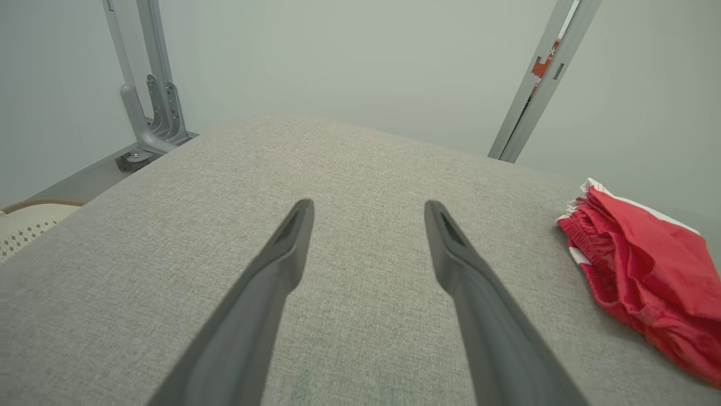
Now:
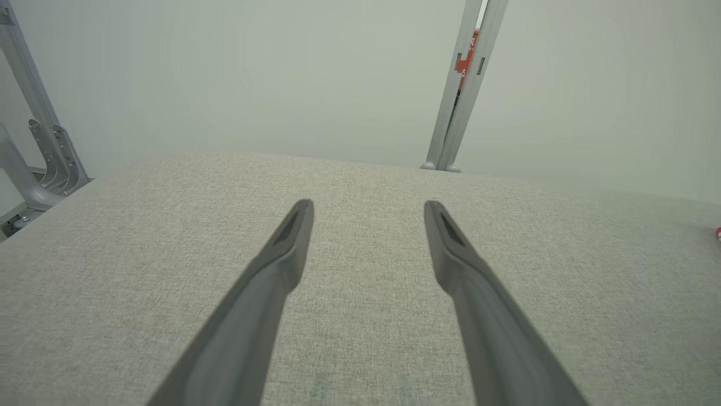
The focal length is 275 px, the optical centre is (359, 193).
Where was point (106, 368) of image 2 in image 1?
[266, 237]
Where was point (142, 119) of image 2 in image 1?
[240, 85]
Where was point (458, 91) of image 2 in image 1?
[532, 93]
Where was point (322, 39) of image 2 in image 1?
[410, 30]
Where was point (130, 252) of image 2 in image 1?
[268, 173]
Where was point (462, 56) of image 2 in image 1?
[541, 60]
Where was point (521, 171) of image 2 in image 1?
[582, 180]
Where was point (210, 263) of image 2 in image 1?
[327, 189]
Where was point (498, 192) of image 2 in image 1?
[561, 184]
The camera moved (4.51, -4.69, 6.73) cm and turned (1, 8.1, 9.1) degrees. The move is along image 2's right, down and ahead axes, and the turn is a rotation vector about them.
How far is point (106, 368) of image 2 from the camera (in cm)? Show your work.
Same point in image 1: (266, 237)
Lens distortion: too large to triangulate
Depth ~ 15.3 cm
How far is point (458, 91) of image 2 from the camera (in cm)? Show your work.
Same point in image 1: (532, 93)
Lens distortion: small
With the camera's turn undone = (532, 93) rotated by (-1, -8.1, -9.1) degrees = (465, 84)
Disparity in x = 465 - 458 = 7 px, too small to triangulate
Depth ~ 62.4 cm
